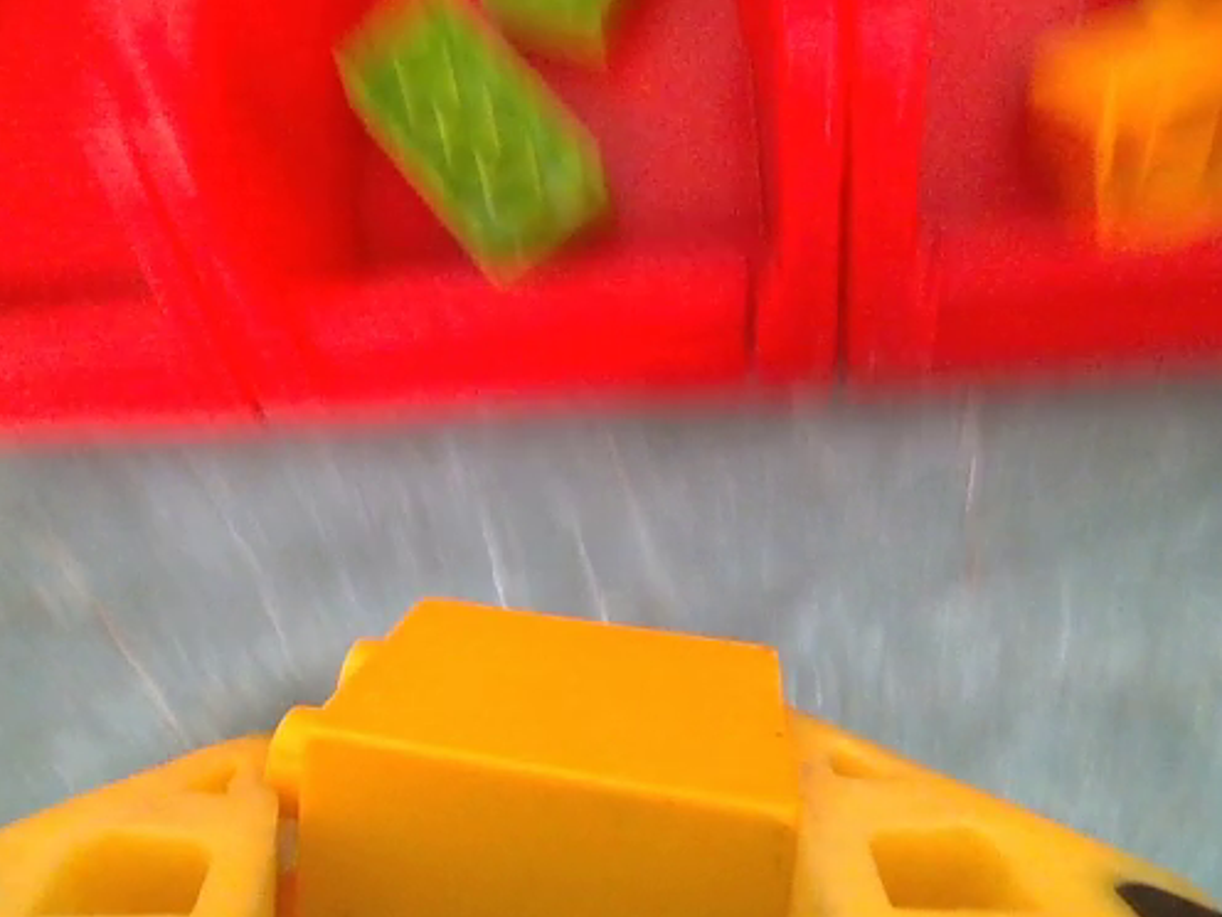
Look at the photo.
Operator: To get the lime green brick seen at (x=476, y=129) to the orange lego seen at (x=558, y=817), which way does it have to go in the frame: down or up?
A: up
B: down
Robot: B
Operator: Given a maximum jaw aperture of 8.2 cm, is the lime green brick seen at (x=476, y=129) too wide to be grasped between the jaws?
A: Yes
B: No
Robot: B
Operator: would the orange lego seen at (x=558, y=817) travel farther from the camera or closer to it on its way to the lime green brick seen at (x=476, y=129)?
A: farther
B: closer
Robot: A
